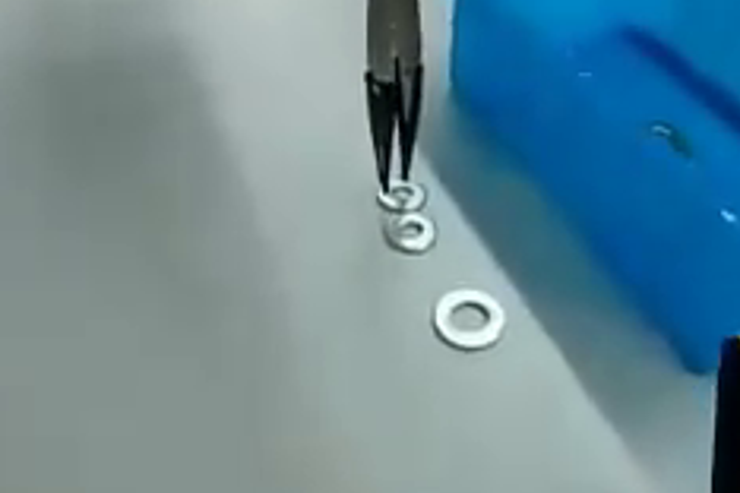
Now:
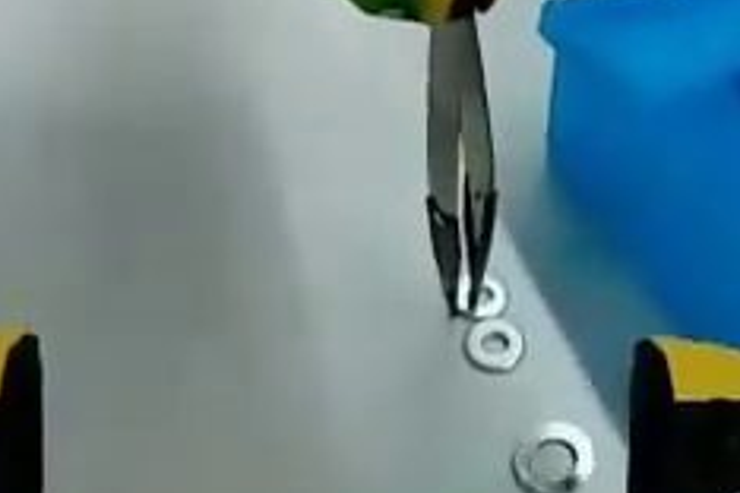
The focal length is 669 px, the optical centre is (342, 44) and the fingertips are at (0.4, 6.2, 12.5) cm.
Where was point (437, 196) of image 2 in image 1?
[374, 70]
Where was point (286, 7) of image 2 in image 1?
out of view
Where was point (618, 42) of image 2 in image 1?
out of view
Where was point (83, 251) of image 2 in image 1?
[40, 190]
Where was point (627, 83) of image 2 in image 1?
[523, 24]
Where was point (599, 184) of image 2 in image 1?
[500, 105]
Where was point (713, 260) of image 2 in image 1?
[605, 166]
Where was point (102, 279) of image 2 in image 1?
[59, 212]
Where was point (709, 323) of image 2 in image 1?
[608, 218]
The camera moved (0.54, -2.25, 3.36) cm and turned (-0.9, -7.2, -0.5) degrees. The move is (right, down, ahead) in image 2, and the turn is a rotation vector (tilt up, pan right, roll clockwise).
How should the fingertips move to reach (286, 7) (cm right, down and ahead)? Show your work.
In image 1: out of view, so can't triangulate
Estimated depth: about 31.4 cm
Right of the camera = (x - centre x) * depth / focal length = (286 - 342) * 31.4 / 669 = -2.6 cm
Down from the camera = (y - centre y) * depth / focal length = (7 - 44) * 31.4 / 669 = -1.7 cm
From the fingertips = (right, down, depth) - fingertips = (-2.6, -1.7, 31.4) - (0.4, 6.2, 12.5) = (-3.0, -7.9, 18.9) cm
If I closed now, would that point be between the fingertips? no
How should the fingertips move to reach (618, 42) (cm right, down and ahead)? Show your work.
In image 1: out of view, so can't triangulate
Estimated depth: about 20.6 cm
Right of the camera: about 9.0 cm
Down from the camera: about -0.1 cm
From the fingertips = (right, down, depth) - fingertips = (9.0, -0.1, 20.6) - (0.4, 6.2, 12.5) = (8.6, -6.3, 8.1) cm
If I closed now, would that point be between the fingertips? no
